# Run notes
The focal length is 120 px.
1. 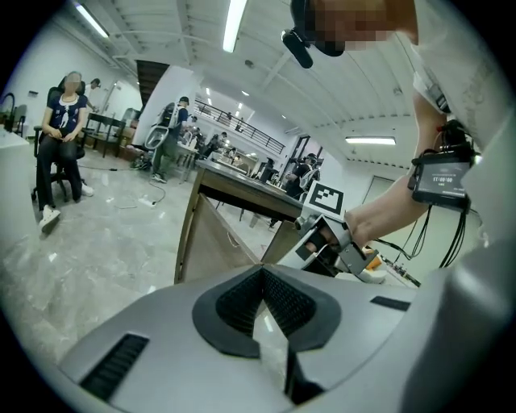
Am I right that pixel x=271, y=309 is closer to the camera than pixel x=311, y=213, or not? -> Yes
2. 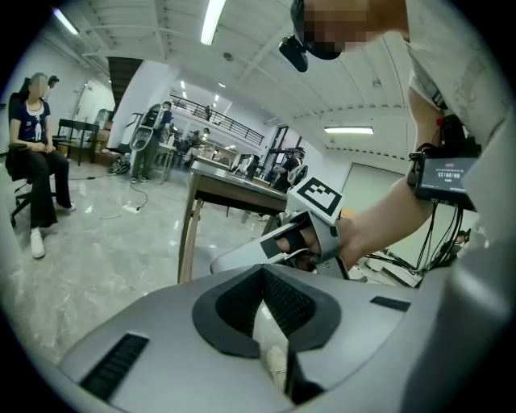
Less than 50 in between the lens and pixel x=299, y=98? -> No
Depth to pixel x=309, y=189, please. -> About 6.0 in
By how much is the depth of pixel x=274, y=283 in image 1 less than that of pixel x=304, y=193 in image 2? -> 2.4 in
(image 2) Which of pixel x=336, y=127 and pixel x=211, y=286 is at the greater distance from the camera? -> Pixel x=336, y=127
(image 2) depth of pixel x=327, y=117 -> About 93.9 in
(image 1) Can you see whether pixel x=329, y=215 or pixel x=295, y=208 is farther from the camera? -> Pixel x=295, y=208
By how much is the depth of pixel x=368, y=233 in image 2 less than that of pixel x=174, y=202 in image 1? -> 52.8 in
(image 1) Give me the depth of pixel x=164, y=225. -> About 39.8 in
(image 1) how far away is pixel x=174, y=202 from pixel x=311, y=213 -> About 71.7 in
